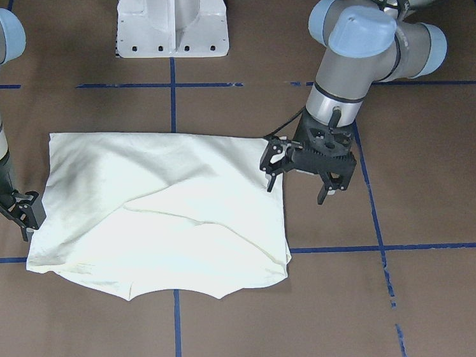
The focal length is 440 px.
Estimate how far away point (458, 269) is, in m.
0.84
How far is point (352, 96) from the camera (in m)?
0.60
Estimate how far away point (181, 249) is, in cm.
83.4
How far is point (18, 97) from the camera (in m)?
0.96
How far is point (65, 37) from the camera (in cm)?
104.2
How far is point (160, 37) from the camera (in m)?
1.04
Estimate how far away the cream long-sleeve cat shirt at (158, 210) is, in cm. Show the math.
True span: about 32.4 cm
Endpoints: (158, 132), (158, 289)
Span in pixels = 289 - 132 = 157 px
Depth = focal length * true span / span in pixels = 440 * 32.4 / 157 = 90.8 cm
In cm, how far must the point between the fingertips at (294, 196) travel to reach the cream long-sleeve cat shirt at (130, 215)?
30.6
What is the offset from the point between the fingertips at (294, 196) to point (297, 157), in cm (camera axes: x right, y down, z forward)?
-0.7, -6.2, -6.7
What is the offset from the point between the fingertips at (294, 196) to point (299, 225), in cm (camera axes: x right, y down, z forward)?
2.9, 5.9, 9.4
